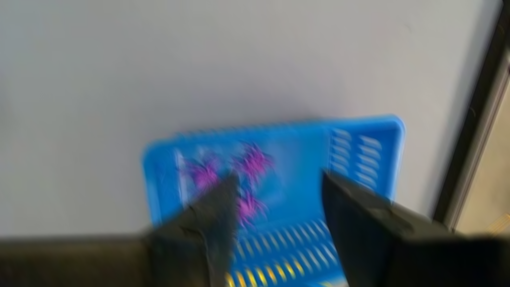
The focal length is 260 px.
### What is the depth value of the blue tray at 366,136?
Maybe 18.0 cm.

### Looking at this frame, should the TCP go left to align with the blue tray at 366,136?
no

